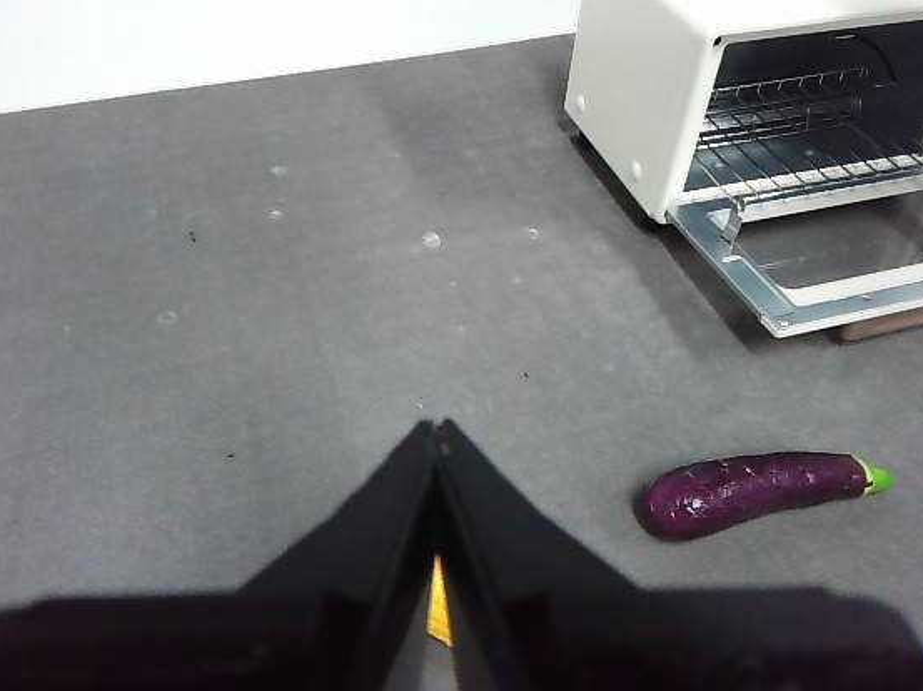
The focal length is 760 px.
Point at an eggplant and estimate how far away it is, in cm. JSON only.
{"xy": [706, 498], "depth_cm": 45.2}
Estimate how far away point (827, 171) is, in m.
0.683
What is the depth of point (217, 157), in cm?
76.1
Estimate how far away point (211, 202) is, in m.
0.708
